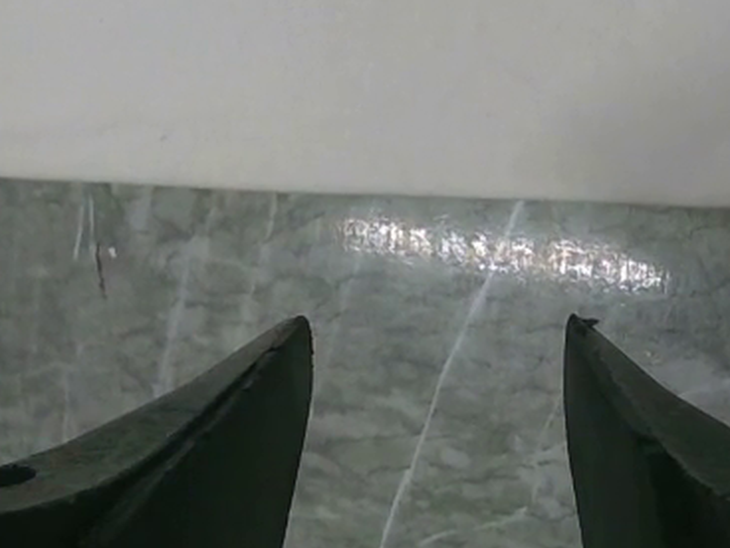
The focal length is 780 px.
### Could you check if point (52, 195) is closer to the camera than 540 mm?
Yes.

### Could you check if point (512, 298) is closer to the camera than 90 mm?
No.

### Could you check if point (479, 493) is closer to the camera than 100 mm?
No.

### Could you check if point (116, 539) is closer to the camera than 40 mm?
No.

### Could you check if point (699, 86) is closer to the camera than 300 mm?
Yes.

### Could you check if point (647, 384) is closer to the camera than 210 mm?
Yes.

